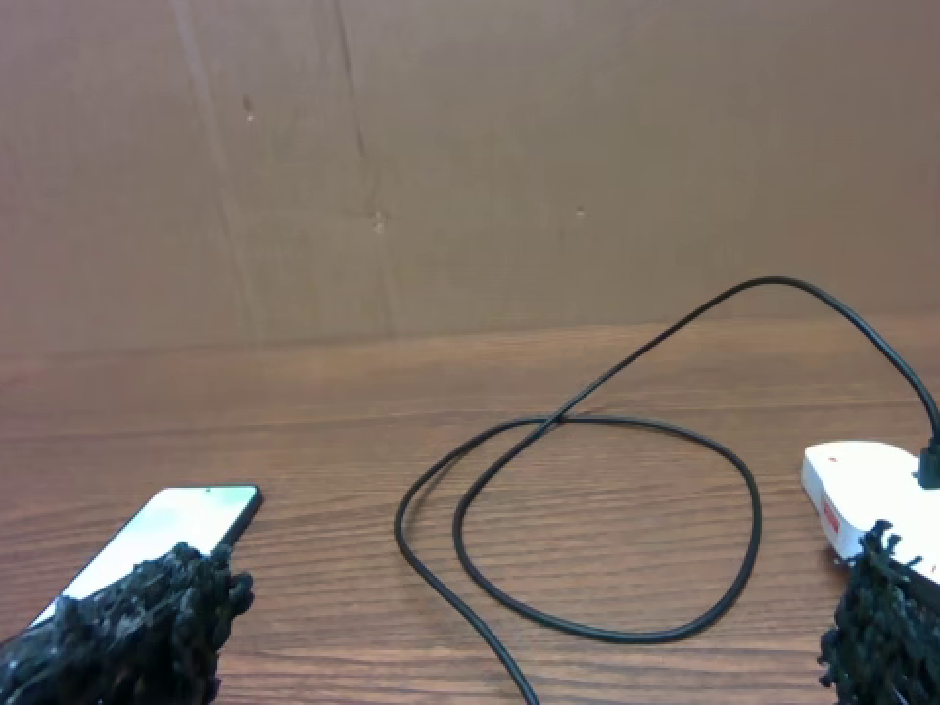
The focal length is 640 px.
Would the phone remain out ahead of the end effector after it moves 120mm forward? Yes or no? yes
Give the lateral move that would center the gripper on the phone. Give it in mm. 225mm to the left
